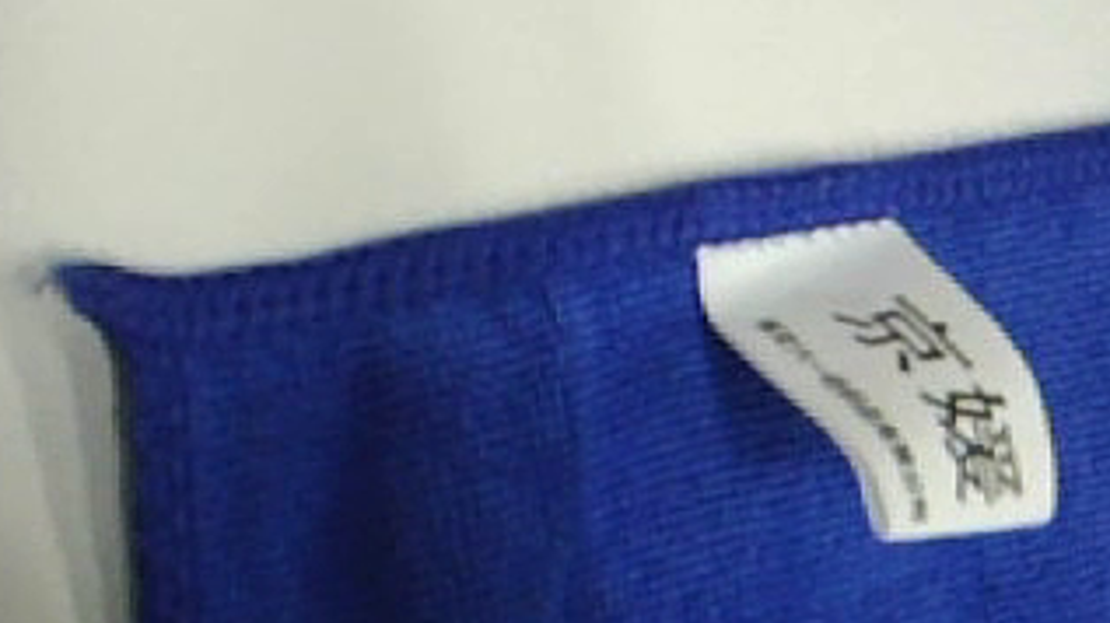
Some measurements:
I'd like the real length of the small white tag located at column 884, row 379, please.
0.033 meters

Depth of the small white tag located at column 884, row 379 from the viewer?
0.146 meters

